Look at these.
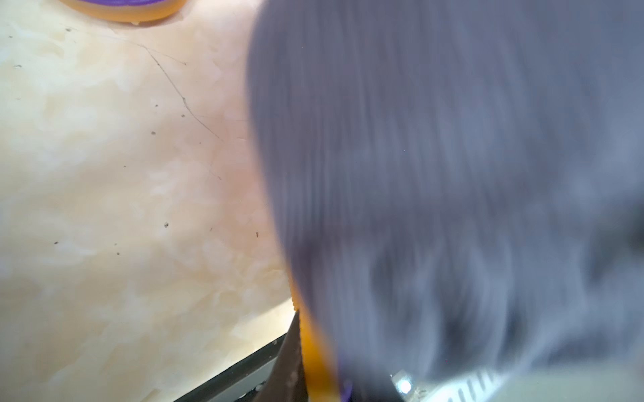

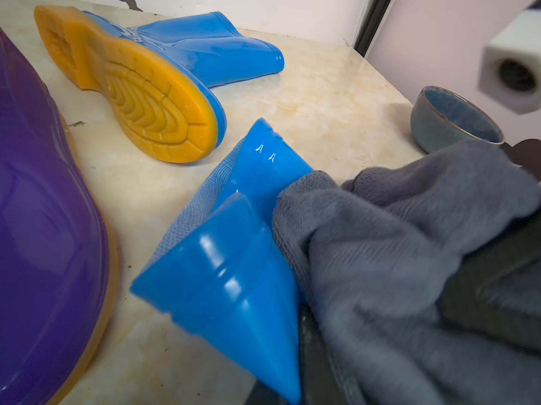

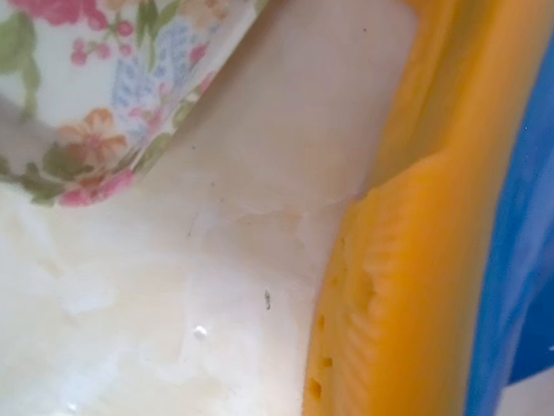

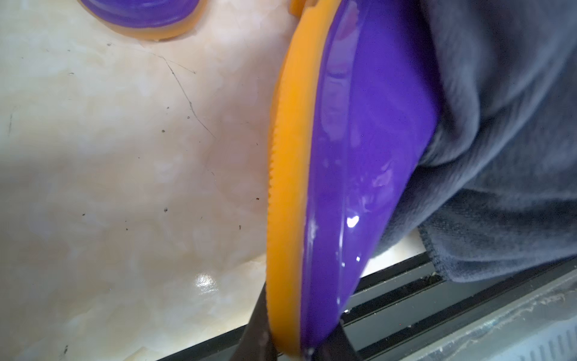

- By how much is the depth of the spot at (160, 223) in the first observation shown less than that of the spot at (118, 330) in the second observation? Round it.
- 1 inch
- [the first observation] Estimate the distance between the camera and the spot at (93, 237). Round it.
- 5 inches
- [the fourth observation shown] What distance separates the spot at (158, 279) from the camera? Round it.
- 5 inches
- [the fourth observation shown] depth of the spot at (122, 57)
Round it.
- 5 inches
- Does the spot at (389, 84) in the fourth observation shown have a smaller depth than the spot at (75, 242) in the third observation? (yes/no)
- yes
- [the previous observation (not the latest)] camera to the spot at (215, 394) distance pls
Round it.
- 5 inches
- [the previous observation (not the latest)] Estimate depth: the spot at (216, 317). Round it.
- 5 inches
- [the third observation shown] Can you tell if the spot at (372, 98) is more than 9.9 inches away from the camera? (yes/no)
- no
